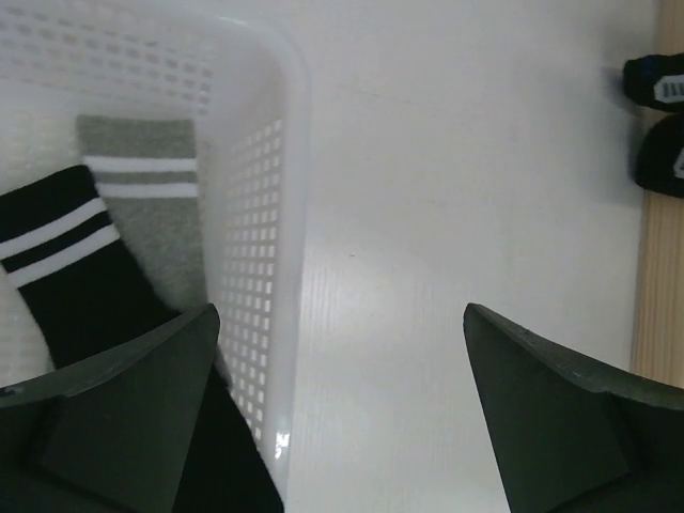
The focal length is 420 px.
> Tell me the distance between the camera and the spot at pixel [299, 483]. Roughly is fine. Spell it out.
Thirty-four centimetres
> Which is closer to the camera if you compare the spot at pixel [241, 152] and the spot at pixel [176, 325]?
The spot at pixel [176, 325]
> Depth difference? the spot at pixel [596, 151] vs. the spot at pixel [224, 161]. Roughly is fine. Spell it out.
Fifteen centimetres
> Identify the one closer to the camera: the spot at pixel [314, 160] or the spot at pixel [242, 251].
The spot at pixel [242, 251]
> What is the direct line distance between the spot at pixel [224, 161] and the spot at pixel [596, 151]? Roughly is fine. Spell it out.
Forty centimetres
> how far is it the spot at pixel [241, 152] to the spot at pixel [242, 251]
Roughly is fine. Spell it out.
Seven centimetres
